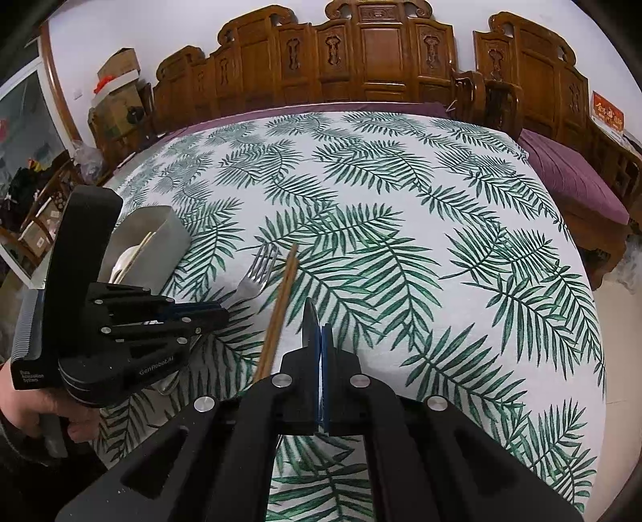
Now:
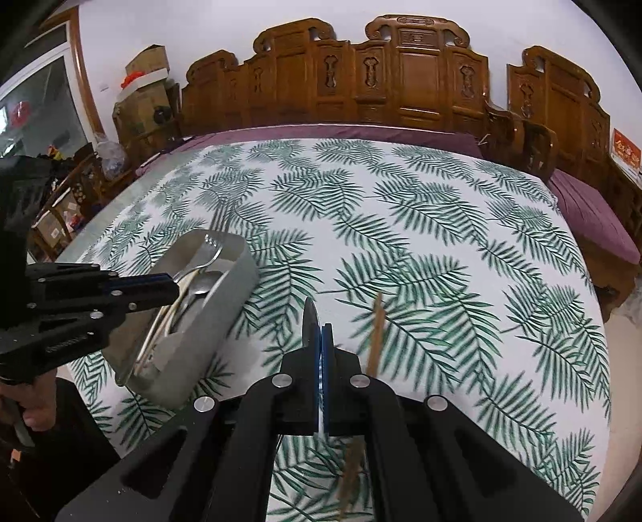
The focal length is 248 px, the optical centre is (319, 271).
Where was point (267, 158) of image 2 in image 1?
[221, 141]
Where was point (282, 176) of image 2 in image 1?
[230, 154]
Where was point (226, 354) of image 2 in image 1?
hidden
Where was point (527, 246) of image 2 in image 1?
[481, 191]
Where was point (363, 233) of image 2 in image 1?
[292, 192]
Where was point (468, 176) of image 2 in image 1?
[419, 132]
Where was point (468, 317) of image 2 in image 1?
[397, 263]
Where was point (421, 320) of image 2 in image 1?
[338, 268]
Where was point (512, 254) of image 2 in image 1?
[461, 198]
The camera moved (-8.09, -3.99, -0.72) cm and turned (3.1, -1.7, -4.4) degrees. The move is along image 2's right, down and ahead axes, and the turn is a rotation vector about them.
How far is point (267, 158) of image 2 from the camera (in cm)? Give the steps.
In image 1: (221, 141)
Lens distortion: too large to triangulate
Depth ≈ 58.9 cm
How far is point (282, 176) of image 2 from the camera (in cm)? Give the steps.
In image 1: (230, 154)
Lens distortion: too large to triangulate
Depth ≈ 49.5 cm
